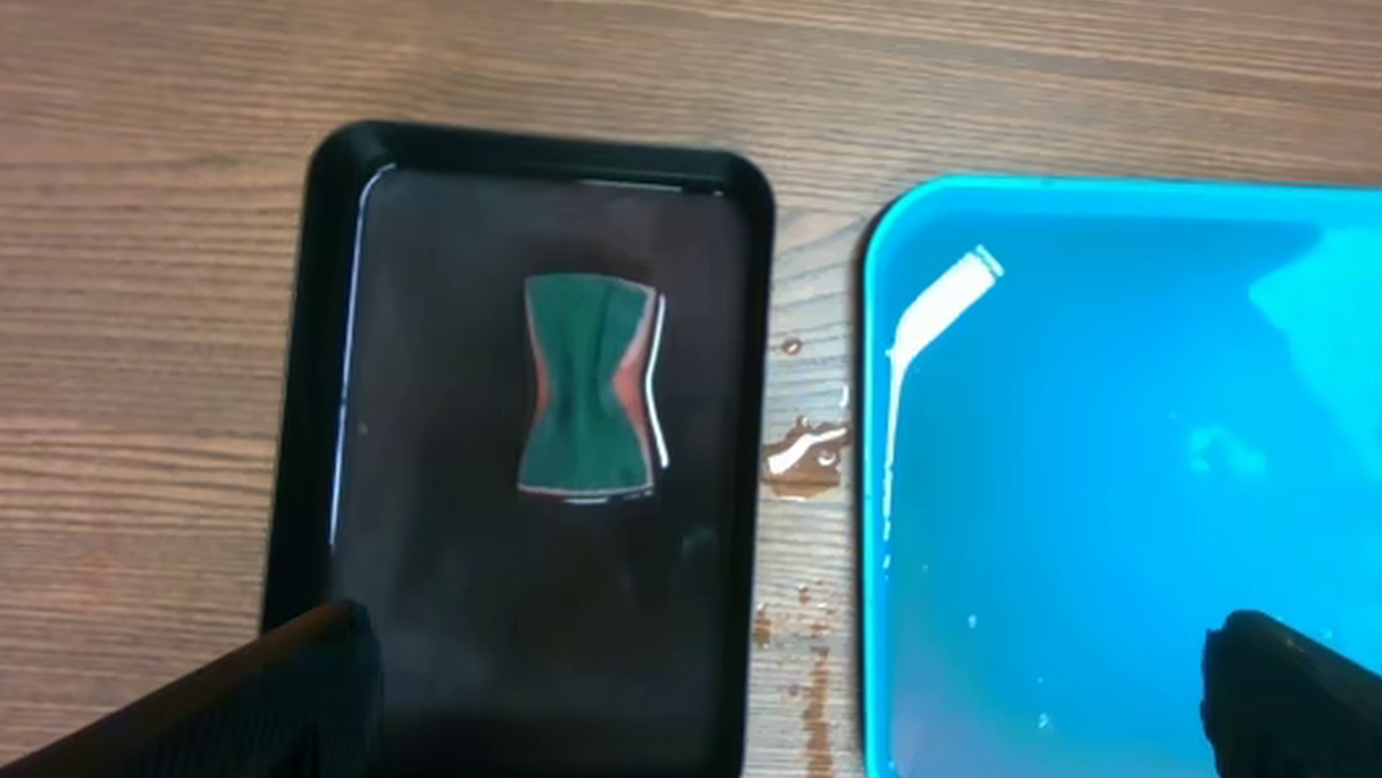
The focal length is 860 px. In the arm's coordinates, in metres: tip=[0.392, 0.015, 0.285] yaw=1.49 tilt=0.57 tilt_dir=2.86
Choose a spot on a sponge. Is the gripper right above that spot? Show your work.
Sponge: at (595, 314)
Where the gripper would land: (702, 487)
Error right in the picture: about -0.047 m
Error up in the picture: about 0.072 m
Picture right, in the arm's axes = (cos(yaw), sin(yaw)) = (cos(1.49), sin(1.49)) = (0.081, 0.997)
Picture up, in the arm's axes = (-sin(yaw), cos(yaw)) = (-0.997, 0.081)
Move = error right * picture right + error up * picture up = -0.047 * (0.081, 0.997) + 0.072 * (-0.997, 0.081) = (-0.076, -0.041) m
New position = tip + move = (0.392, 0.015) + (-0.076, -0.041) = (0.316, -0.026) m
Distance to move = sqrt((-0.076)^2 + (-0.041)^2) = 0.086 m
Lined up (within 0.02 m)? 0.086 >= 0.02, so no
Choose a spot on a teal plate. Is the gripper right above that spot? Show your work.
Teal plate: at (1238, 395)
Where the gripper would land: (702, 487)
Error right in the picture: about 0.259 m
Error up in the picture: about 0.045 m
Picture right, in the arm's axes = (cos(yaw), sin(yaw)) = (cos(1.49), sin(1.49)) = (0.081, 0.997)
Picture up, in the arm's axes = (-sin(yaw), cos(yaw)) = (-0.997, 0.081)
Move = error right * picture right + error up * picture up = 0.259 * (0.081, 0.997) + 0.045 * (-0.997, 0.081) = (-0.024, 0.262) m
New position = tip + move = (0.392, 0.015) + (-0.024, 0.262) = (0.368, 0.277) m
Distance to move = sqrt((-0.024)^2 + 0.262^2) = 0.263 m
Lined up (within 0.02 m)? 0.263 >= 0.02, so no
